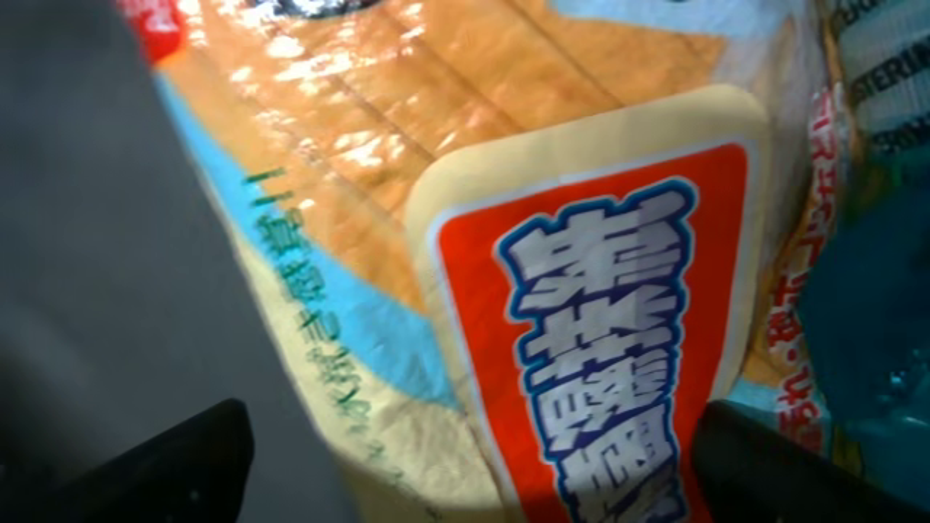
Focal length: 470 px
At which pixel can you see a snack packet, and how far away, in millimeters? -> (x=611, y=291), 70 mm
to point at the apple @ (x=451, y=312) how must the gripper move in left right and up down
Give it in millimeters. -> This image doesn't seem to have an apple in it.
